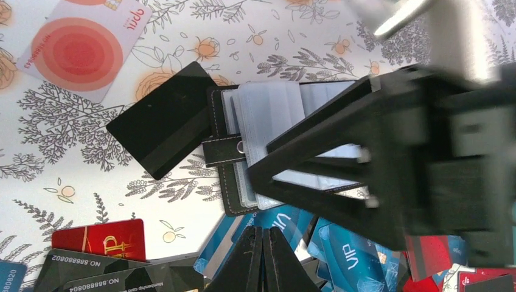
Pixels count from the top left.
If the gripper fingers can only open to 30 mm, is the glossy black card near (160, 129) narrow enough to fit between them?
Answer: nope
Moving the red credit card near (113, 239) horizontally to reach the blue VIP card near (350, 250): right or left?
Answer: right
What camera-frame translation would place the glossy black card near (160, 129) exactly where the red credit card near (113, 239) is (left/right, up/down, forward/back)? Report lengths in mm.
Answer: left by 25 mm, down by 76 mm, back by 20 mm
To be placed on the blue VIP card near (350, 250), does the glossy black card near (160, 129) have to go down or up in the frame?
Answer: down
